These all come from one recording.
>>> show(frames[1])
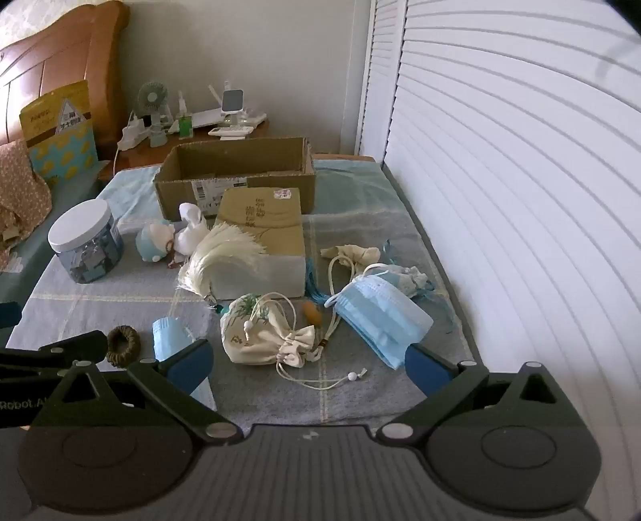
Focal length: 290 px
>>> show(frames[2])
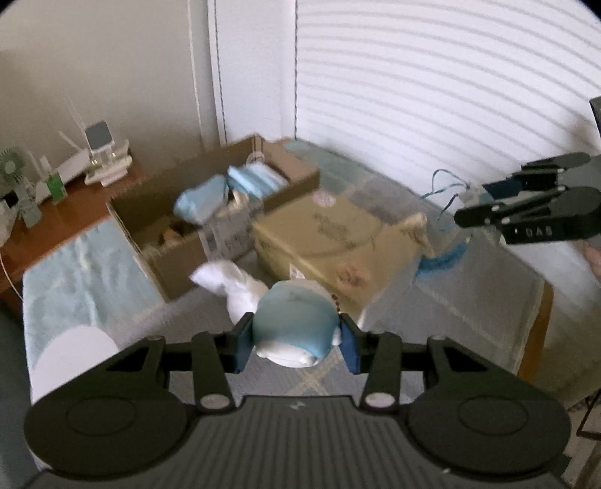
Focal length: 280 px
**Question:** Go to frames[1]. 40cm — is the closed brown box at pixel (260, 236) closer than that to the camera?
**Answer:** yes

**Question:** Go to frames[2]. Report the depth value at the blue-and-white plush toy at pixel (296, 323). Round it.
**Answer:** approx. 13cm

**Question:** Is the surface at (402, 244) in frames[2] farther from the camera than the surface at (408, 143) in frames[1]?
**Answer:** no

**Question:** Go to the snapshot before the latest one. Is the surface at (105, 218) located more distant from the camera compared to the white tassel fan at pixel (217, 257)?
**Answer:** yes

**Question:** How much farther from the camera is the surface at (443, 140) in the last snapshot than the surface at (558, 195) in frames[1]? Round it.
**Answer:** 17cm

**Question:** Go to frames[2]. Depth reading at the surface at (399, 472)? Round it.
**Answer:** approx. 3cm

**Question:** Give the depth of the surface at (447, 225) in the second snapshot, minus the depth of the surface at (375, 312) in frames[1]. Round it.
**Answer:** 9cm

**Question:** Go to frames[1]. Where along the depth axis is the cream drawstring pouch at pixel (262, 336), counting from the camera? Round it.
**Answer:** approx. 25cm

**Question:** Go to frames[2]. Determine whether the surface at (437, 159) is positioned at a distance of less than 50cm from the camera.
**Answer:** yes

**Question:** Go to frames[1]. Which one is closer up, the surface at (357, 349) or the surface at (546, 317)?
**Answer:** the surface at (546, 317)

